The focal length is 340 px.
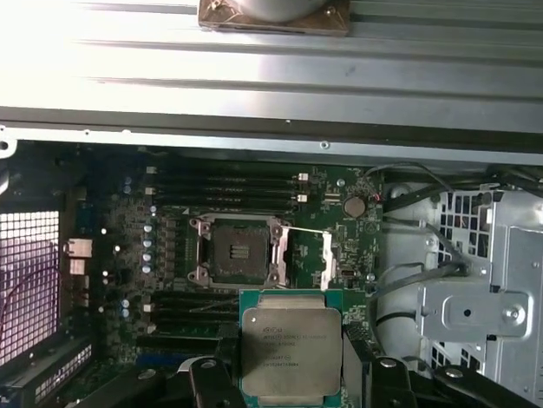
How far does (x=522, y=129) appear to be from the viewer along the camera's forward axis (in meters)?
0.370

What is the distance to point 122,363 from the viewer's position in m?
0.346

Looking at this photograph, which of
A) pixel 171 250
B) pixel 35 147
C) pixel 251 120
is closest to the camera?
pixel 251 120

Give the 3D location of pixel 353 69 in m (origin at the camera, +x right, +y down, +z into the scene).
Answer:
(0.089, -0.145, 0.371)

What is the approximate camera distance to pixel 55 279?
309 millimetres

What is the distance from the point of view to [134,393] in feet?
0.298

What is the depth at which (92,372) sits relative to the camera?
0.323 metres

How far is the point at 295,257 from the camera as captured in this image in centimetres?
35.2

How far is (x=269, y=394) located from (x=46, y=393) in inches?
9.05

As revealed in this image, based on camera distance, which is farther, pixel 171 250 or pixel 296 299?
pixel 171 250

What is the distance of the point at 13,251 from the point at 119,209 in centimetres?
10.6

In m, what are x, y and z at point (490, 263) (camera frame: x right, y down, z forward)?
(0.176, 0.048, 0.273)

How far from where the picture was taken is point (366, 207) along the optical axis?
35.0 cm

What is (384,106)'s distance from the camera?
371 mm

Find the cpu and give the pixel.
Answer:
(291,353)

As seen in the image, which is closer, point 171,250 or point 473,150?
point 473,150

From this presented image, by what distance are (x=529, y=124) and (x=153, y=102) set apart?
409 mm

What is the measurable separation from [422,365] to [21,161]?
16.22 inches
